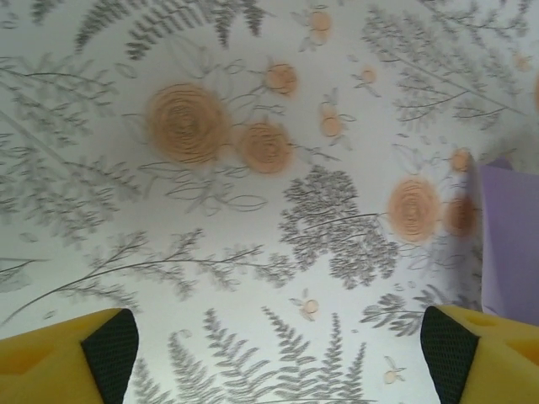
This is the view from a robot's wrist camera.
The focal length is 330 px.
What is the distance that the fingertips are from the purple paper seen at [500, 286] in cm? Just the number.
Answer:
18.5
